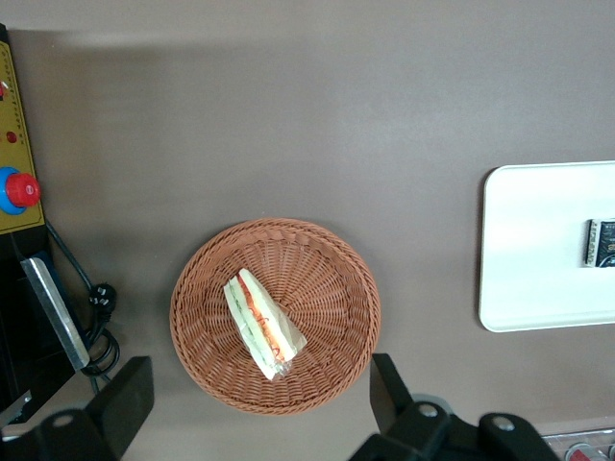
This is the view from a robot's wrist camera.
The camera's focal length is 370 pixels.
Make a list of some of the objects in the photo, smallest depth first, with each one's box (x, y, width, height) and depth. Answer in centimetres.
1. wrapped sandwich: [224, 269, 83, 111], 46.8 cm
2. brown wicker basket: [170, 218, 211, 197], 55.5 cm
3. white tray: [480, 161, 135, 170], 59.4 cm

